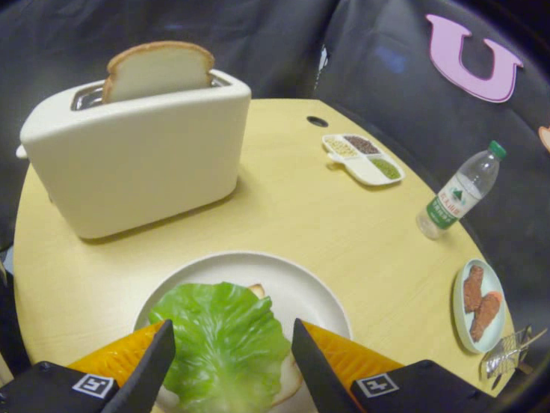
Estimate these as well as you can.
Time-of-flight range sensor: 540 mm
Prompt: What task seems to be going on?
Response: The gripper seems to be helping make a sandwich.

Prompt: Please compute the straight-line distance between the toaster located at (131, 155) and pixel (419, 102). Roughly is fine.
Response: ~68 cm

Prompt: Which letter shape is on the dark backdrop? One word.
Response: U

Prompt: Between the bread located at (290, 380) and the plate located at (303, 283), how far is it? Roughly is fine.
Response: ~11 cm

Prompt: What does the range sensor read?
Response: The time-of-flight range sensor reads 540 mm.

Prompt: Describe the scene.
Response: A light wooden table holds a white toaster with a slice of bread in it, and a plate with green lettuce over bread. To the right are a divided dish, a clear bottle with a green cap, and a small dish of brown food. Two gripper fingers with orange pads reach in from the bottom, and dark fabric hangs behind the table.

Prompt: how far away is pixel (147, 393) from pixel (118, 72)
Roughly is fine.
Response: ~22 cm

